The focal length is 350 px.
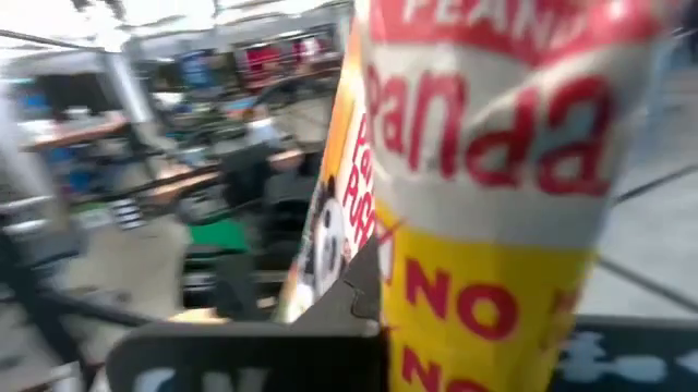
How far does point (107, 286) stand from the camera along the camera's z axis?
2663 millimetres

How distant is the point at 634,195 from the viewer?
241.3 centimetres

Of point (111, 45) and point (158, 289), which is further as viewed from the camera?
point (111, 45)

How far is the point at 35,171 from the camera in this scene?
3.404 m

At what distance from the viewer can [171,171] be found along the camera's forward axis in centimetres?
208.1

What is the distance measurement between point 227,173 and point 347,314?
1.085 ft

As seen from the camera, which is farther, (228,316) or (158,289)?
(158,289)

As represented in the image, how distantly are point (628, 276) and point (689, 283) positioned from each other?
0.734ft

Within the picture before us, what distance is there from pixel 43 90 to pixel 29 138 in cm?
48.1

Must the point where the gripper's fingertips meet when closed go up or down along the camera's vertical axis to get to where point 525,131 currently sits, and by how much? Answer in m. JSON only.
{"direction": "up", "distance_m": 0.027}

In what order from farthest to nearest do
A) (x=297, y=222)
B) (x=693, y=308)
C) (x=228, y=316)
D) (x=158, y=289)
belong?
1. (x=158, y=289)
2. (x=693, y=308)
3. (x=297, y=222)
4. (x=228, y=316)

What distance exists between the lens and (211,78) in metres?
3.864

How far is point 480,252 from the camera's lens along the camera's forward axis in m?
0.048

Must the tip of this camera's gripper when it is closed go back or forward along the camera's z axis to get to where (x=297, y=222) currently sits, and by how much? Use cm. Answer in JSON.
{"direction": "forward", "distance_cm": 23.2}

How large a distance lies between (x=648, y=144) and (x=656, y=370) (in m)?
4.002

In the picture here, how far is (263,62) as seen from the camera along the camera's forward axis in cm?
429.2

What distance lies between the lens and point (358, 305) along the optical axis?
0.064 m

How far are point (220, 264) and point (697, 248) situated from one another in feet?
8.205

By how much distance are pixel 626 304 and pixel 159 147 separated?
2760 millimetres

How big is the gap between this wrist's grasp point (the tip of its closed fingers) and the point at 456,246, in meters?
0.061

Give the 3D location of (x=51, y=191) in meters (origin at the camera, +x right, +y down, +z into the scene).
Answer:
(-2.915, -0.033, 3.451)

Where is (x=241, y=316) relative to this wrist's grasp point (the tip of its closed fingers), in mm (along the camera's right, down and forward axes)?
(-98, 82, 182)

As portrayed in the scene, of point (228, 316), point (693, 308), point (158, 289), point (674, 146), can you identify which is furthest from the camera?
point (674, 146)

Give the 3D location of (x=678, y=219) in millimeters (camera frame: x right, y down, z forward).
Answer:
(1968, 148, 2082)

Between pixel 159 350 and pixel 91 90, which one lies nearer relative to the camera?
pixel 159 350

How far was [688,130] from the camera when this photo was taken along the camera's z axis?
3107mm

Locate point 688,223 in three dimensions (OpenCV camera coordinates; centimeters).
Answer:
(197.7, 17.0, 203.4)
